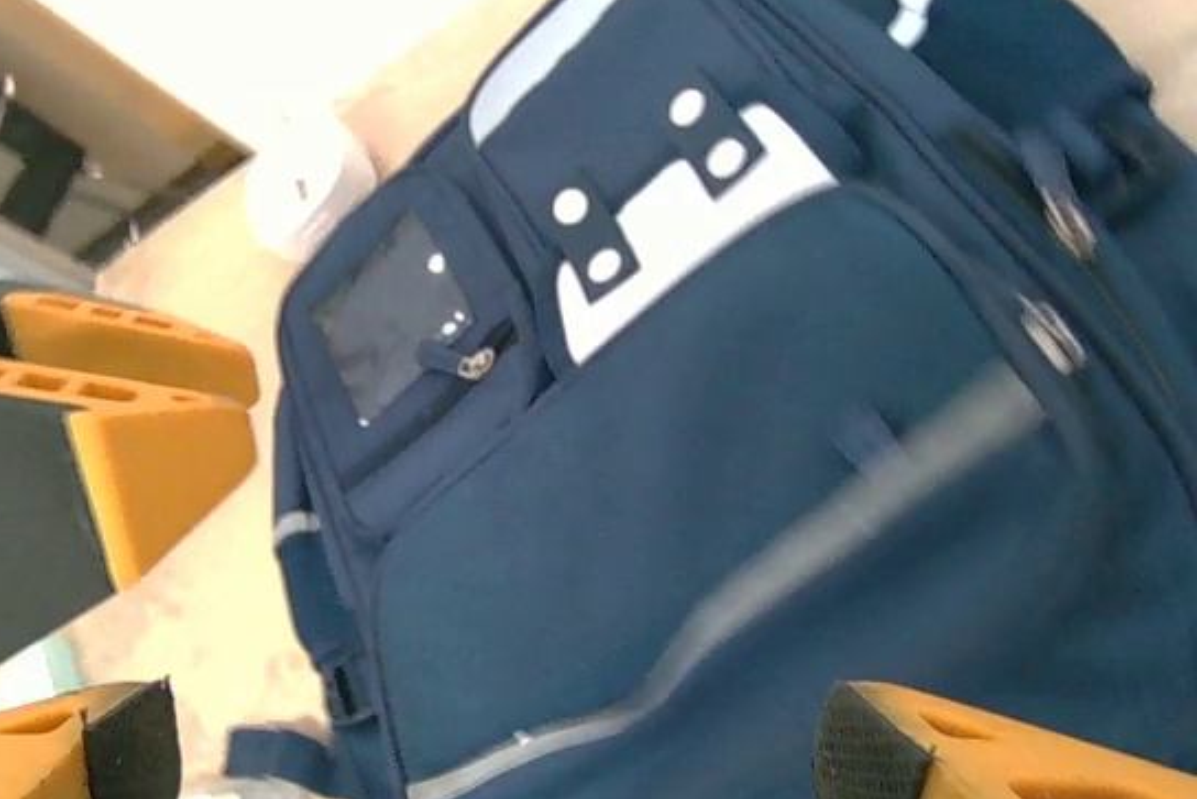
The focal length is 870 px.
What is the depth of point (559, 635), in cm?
28.8
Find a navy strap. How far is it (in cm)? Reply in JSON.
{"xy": [260, 751], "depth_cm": 43.8}
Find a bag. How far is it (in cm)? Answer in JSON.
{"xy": [584, 432], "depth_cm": 31.5}
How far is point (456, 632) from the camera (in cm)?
31.8
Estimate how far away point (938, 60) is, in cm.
28.5
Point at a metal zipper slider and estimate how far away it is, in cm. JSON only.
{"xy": [1048, 329], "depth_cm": 22.5}
